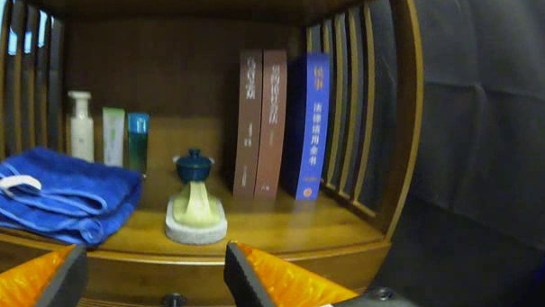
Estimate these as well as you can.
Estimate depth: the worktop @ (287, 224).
approx. 39.8 centimeters
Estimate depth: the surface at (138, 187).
approx. 39.8 centimeters
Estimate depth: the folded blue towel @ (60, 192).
approx. 26.7 centimeters
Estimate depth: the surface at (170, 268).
approx. 27.7 centimeters
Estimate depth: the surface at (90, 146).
approx. 45.2 centimeters
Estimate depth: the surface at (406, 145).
approx. 34.3 centimeters
